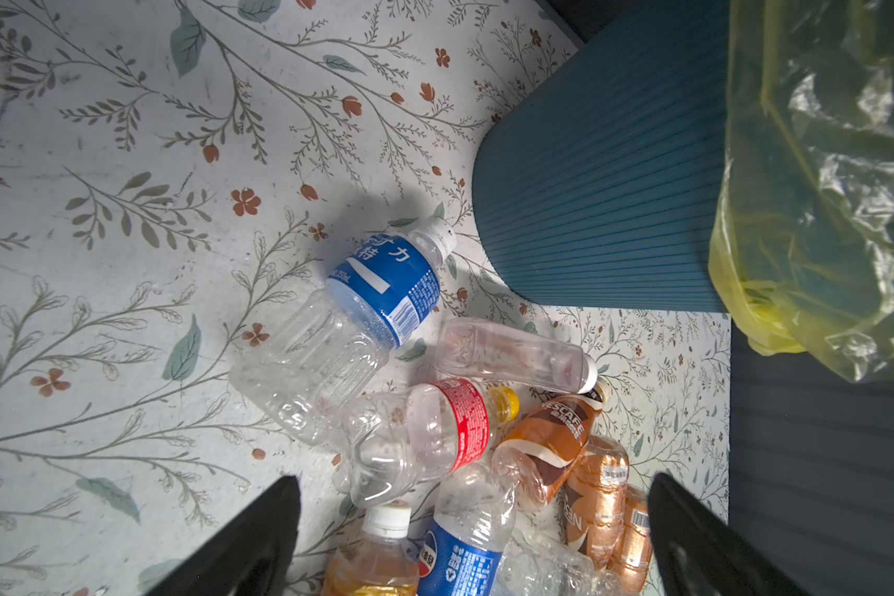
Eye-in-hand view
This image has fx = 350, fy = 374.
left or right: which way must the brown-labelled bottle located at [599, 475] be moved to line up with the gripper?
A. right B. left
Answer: B. left
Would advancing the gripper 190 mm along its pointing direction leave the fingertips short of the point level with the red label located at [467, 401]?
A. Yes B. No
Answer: B. No
